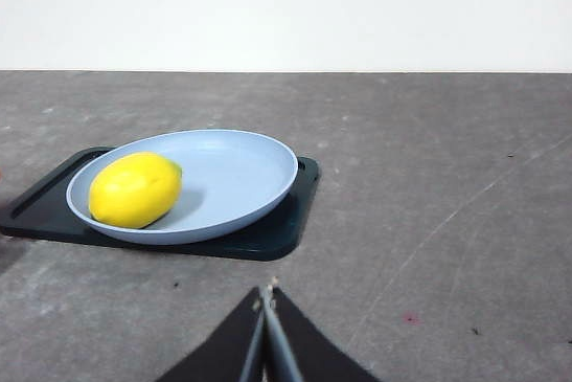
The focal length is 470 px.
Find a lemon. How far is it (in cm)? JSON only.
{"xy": [137, 187], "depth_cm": 35.2}
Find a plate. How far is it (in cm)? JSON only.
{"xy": [239, 173], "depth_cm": 45.1}
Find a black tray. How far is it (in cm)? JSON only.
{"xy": [40, 215], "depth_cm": 41.7}
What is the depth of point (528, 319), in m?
0.285
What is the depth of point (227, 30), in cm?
75.7
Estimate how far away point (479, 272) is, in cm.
32.4
